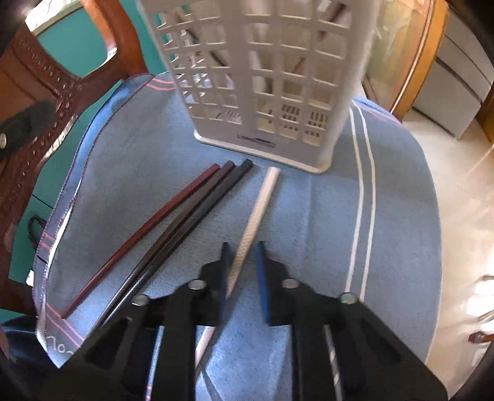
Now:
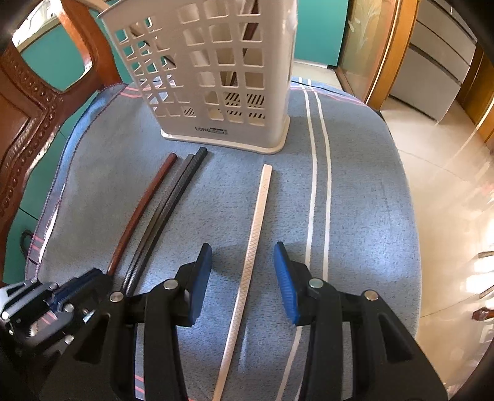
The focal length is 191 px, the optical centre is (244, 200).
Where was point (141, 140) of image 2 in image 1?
[172, 140]
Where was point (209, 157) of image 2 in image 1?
[253, 170]
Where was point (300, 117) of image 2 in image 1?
[345, 136]
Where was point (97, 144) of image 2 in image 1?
[119, 138]
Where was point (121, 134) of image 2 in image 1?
[147, 129]
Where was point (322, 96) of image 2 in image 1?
[365, 113]
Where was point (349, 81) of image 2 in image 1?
[374, 88]
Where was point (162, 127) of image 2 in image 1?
[197, 129]
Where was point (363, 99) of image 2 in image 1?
[388, 110]
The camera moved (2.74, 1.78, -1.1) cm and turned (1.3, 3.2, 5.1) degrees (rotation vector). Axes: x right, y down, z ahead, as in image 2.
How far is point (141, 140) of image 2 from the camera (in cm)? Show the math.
Match in image 1: (172, 140)
Lens distortion: too large to triangulate
Estimated depth ≈ 18.5 cm
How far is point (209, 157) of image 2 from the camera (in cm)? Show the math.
Match in image 1: (253, 170)
Lens distortion: small
Corrected for the turn = (253, 170) rotated by (-1.3, -3.2, -5.1) degrees = (240, 174)
Disparity in x = 240 − 209 = 31 px
Pixels from centre = 240 − 244 = -4 px
Depth = (focal length × move right − pixels from centre × move ahead) ÷ disparity = (191 × 2.74 − (-4) × (-1.1)) ÷ 31 = (523.34 − 4.4) ÷ 31 = 518.94 ÷ 31 = 16.7 cm
